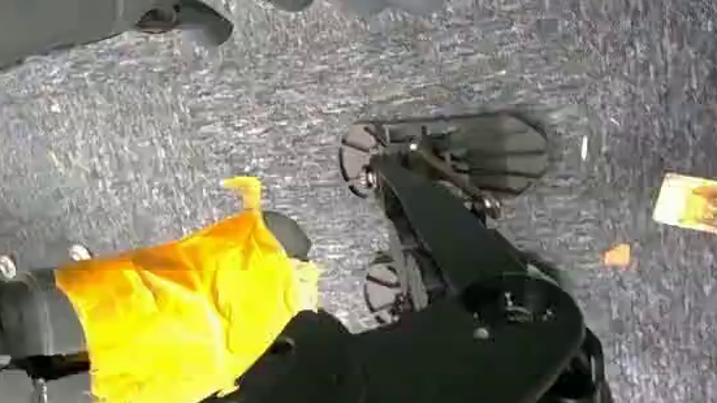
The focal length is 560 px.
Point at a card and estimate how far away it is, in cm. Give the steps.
Position in the image: (709, 206)
Opposite edges: (704, 231), (713, 180)
Size in the image = √((713 − 704)² + (231 − 180)²) = 52 px
Physical size ≈ 5.9 cm
Depth = focal length × physical size / size in the image = 560 × 5.9 / 52 = 63.5 cm
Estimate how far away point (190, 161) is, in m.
0.866
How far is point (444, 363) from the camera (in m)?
0.241
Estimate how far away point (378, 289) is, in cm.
79.3
